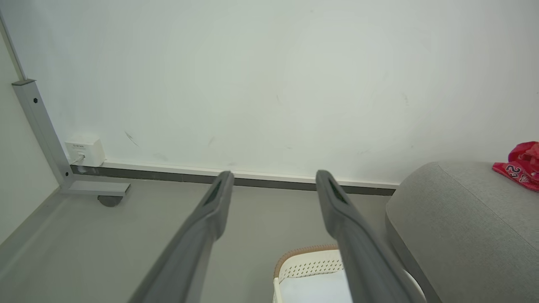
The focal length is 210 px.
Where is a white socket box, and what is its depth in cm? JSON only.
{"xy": [84, 152], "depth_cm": 66.1}
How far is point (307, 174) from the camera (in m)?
0.852
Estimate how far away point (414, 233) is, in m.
0.561
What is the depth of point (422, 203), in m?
0.550
